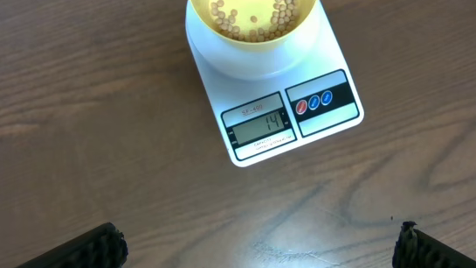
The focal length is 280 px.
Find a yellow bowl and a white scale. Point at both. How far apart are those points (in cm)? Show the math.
Yellow bowl: at (251, 0), depth ≈ 29.2 cm
White scale: at (282, 92), depth ≈ 30.3 cm
Difference in the image plane ≈ 9.9 cm
Depth difference = 30.3 - 29.2 = 1.1 cm
Distance = √(difference in the image plane² + depth difference²) = √(9.9² + 1.1²) = 10.0 cm
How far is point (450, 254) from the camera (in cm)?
7.3
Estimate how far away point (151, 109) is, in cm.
32.6
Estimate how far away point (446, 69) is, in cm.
32.7
